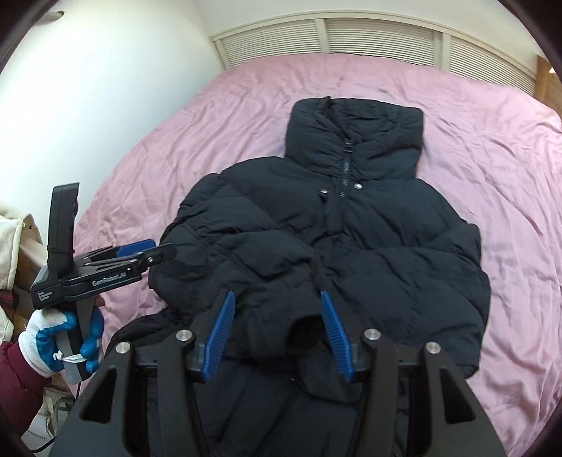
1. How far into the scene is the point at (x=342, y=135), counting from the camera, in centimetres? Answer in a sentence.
That's 35.9 cm.
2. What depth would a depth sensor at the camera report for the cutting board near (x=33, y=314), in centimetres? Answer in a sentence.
I can't spot any cutting board.
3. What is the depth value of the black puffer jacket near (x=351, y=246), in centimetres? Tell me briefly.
30.0 cm, roughly.
